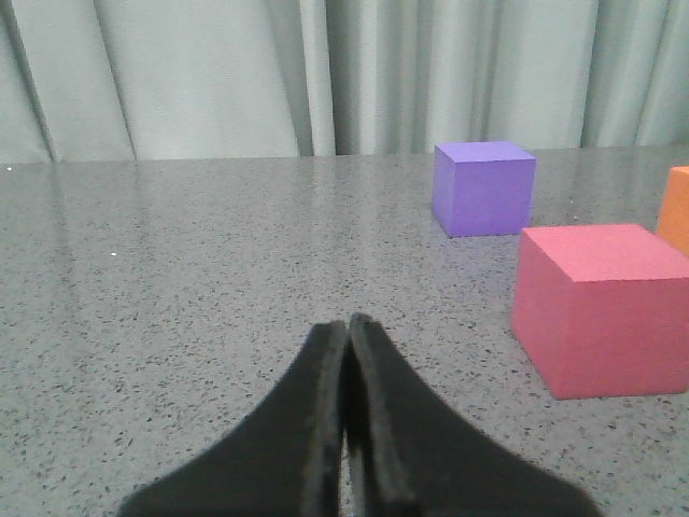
1. If this photo were printed across a two-page spread, which page would the purple cube at (481, 178) be on, right or left?
right
2. In a horizontally mirrored copy of this shot, the orange foam cube at (673, 221) sits on which side of the purple cube at (481, 178), right or left?
left
